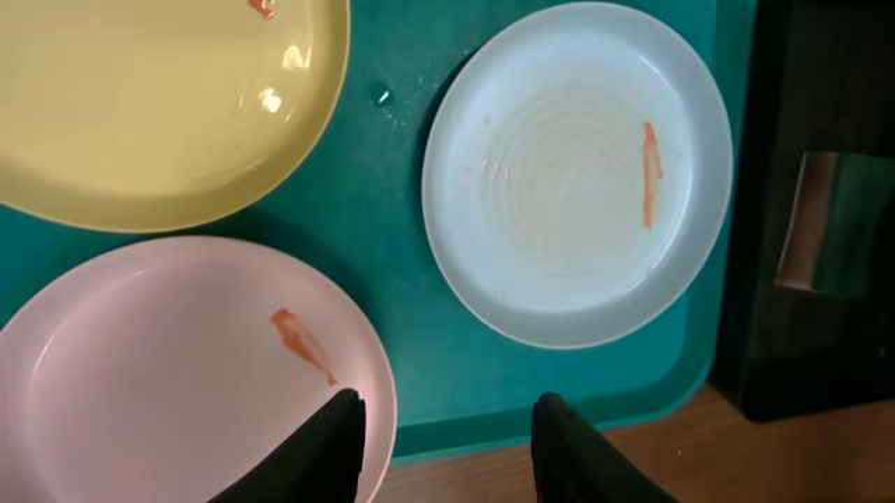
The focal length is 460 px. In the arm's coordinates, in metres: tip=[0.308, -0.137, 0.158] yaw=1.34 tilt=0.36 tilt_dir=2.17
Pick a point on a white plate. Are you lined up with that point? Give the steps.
White plate: pixel (585, 77)
Going straight down, the gripper lands at: (375, 259)
Error right in the picture ~ 0.117 m
Error up in the picture ~ 0.099 m
Picture right, in the arm's axes = (cos(yaw), sin(yaw)) = (cos(1.34), sin(1.34)) = (0.229, 0.973)
Picture up, in the arm's axes = (-sin(yaw), cos(yaw)) = (-0.973, 0.229)
Move = error right * picture right + error up * picture up = 0.117 * (0.229, 0.973) + 0.099 * (-0.973, 0.229) = (-0.070, 0.137) m
Target = tip + move = (0.308, -0.137) + (-0.070, 0.137) = (0.238, 0.000) m
Length of the move = sqrt((-0.070)**2 + 0.137**2) = 0.154 m
Lined up (within 0.02 m)? 0.154 >= 0.02, so no
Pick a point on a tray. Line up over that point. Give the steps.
Tray: pixel (340, 217)
Going straight down, the gripper lands at: (375, 259)
Error right in the picture ~ -0.017 m
Error up in the picture ~ 0.024 m
Picture right, in the arm's axes = (cos(yaw), sin(yaw)) = (cos(1.34), sin(1.34)) = (0.229, 0.973)
Picture up, in the arm's axes = (-sin(yaw), cos(yaw)) = (-0.973, 0.229)
Move = error right * picture right + error up * picture up = -0.017 * (0.229, 0.973) + 0.024 * (-0.973, 0.229) = (-0.027, -0.011) m
Target = tip + move = (0.308, -0.137) + (-0.027, -0.011) = (0.281, -0.148) m
Length of the move = sqrt((-0.027)**2 + (-0.011)**2) = 0.029 m
Already lined up (within 0.02 m)? 0.029 >= 0.02, so no
